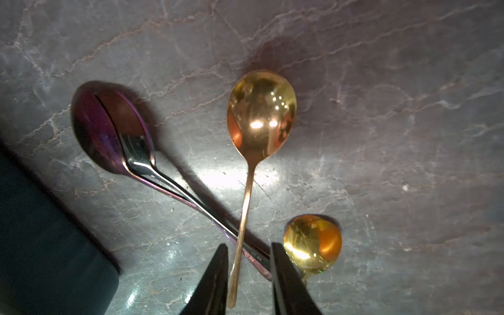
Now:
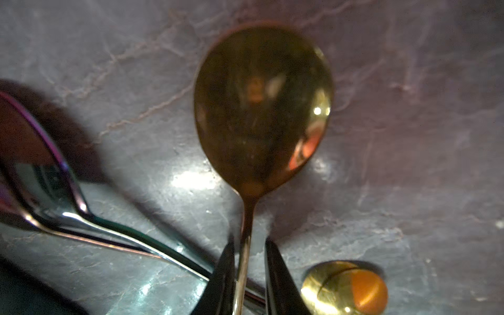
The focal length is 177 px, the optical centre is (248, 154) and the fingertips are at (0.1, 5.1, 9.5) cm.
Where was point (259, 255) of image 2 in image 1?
[255, 209]
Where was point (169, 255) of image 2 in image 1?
[197, 203]
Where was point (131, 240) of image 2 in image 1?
[177, 189]
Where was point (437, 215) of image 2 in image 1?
[367, 180]
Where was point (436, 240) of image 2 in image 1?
[369, 198]
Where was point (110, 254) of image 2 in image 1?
[150, 207]
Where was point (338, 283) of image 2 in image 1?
[309, 229]
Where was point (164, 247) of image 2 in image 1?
[194, 197]
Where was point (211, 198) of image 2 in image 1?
[227, 164]
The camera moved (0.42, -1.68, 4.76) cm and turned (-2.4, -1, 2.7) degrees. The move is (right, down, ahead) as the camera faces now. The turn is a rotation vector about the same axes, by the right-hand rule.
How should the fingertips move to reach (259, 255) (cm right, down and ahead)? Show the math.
In image 1: (255, 209)
Lens distortion: small
Without the rotation = (255, 209) rotated by (2.4, 1, -2.7) degrees = (260, 201)
Parallax in y = 201 - 255 = -54 px
Pixels from centre = 201 - 154 = 47 px
Depth = (focal length * move down - pixels from centre * move ahead) / parallax = (177 * (-1.68) - 47 * 4.76) / (-54) = (-297.36 - 223.72) / (-54) = -521.08 / (-54) = 9.6 cm
Right of the camera: about 0.6 cm
Down from the camera: about 5.1 cm
Offset = (right, down, depth) - fingertips = (0.6, 5.1, 9.6) - (0.1, 5.1, 9.5) = (0.5, 0.0, 0.1) cm
If I closed now, would that point be between the fingertips? yes
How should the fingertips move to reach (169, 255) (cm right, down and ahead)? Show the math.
In image 1: (197, 203)
Lens distortion: small
Without the rotation = (197, 203) rotated by (2.4, 1, -2.7) degrees = (203, 197)
Parallax in y = 197 - 255 = -58 px
Pixels from centre = 197 - 154 = 43 px
Depth = (focal length * move down - pixels from centre * move ahead) / parallax = (177 * (-1.68) - 43 * 4.76) / (-58) = (-297.36 - 204.68) / (-58) = -502.04 / (-58) = 8.7 cm
Right of the camera: about -3.9 cm
Down from the camera: about 4.6 cm
Offset = (right, down, depth) - fingertips = (-3.9, 4.6, 8.7) - (0.1, 5.1, 9.5) = (-4.0, -0.5, -0.8) cm
If I closed now, would that point be between the fingertips? maybe
